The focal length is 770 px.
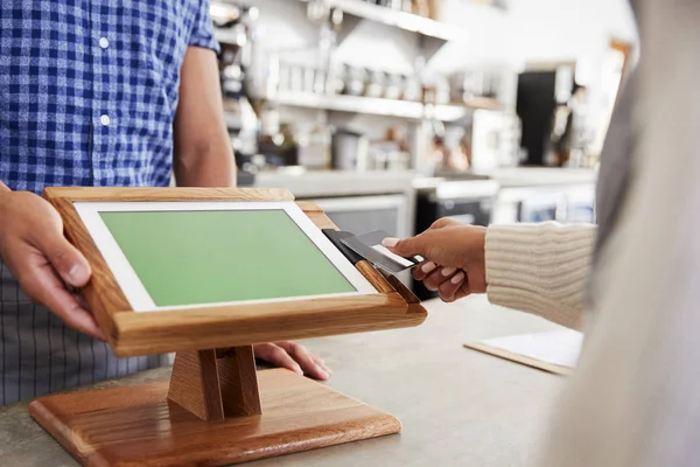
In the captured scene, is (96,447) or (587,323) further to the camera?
(96,447)

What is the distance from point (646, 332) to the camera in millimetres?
379

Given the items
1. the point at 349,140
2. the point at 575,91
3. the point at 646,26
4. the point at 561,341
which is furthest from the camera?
the point at 575,91

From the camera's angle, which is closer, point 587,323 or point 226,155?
point 587,323

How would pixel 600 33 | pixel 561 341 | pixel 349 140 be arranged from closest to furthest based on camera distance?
pixel 561 341 → pixel 349 140 → pixel 600 33

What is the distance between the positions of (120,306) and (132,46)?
2.41 ft

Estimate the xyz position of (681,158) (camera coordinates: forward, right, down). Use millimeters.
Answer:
(390, 168, -38)

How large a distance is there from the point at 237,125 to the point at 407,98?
1.61 m

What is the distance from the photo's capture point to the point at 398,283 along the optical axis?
879 mm

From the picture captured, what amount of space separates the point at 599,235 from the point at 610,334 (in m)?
0.07

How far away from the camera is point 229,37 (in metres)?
3.57

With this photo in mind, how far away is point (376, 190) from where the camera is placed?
3.71 m

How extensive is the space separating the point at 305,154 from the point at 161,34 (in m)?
2.89

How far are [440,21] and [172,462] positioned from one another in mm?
4570

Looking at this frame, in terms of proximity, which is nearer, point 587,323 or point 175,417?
point 587,323

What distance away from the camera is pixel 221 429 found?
82cm

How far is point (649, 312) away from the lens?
1.25ft

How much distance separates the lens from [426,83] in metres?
5.26

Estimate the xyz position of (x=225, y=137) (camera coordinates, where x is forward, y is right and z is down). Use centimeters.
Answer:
(147, -24, -18)

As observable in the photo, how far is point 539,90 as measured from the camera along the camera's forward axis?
20.0 feet

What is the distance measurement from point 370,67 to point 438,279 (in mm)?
4095

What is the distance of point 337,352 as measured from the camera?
4.09 feet

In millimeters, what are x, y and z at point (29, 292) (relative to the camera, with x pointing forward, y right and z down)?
(722, -299, 55)
